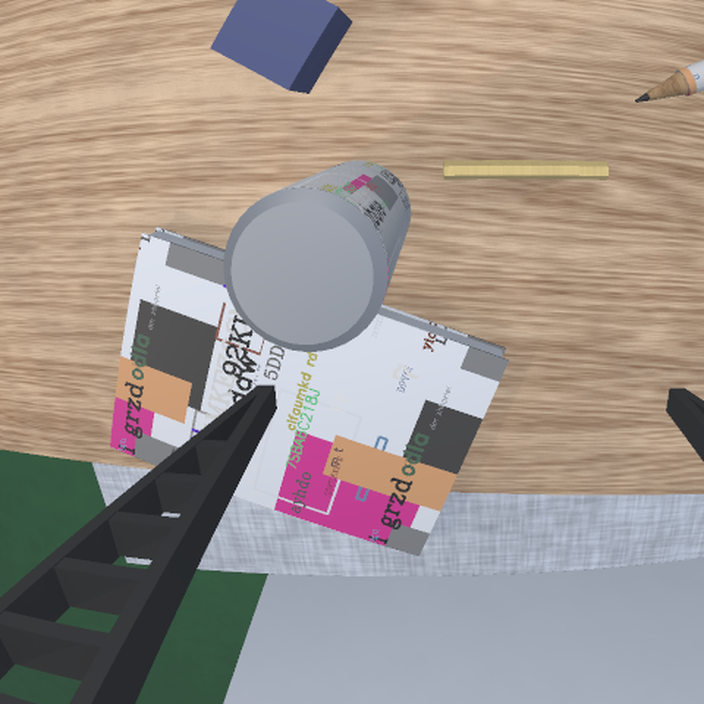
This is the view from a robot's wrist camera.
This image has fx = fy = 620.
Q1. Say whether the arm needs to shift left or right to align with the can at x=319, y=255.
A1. Left, as far as I can tell.

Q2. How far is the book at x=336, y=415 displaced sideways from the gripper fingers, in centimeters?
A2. Close to 6.2 cm left.

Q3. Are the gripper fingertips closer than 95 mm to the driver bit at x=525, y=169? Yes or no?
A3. no

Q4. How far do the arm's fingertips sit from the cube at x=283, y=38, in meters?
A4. Approximately 0.193 m.

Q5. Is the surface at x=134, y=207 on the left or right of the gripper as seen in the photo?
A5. Confirmed: left.

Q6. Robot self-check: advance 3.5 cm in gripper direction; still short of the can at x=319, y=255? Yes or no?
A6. yes

